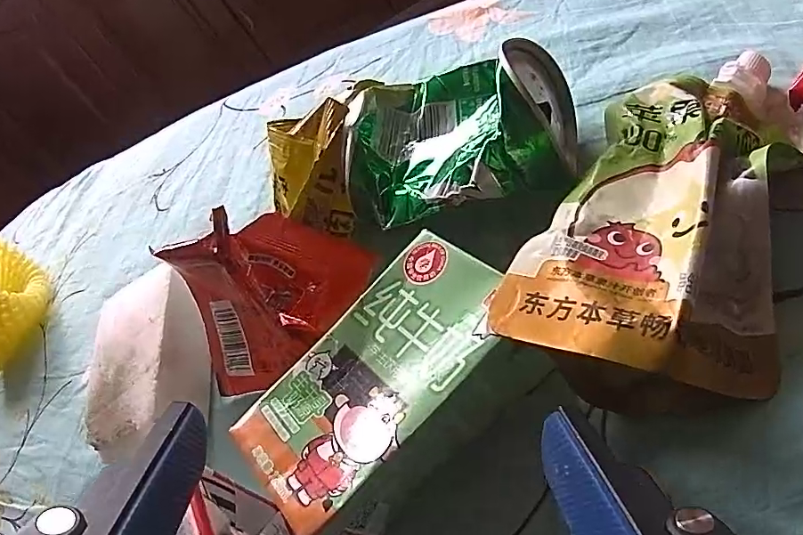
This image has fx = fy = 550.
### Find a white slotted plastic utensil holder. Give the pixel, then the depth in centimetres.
Can't see any white slotted plastic utensil holder

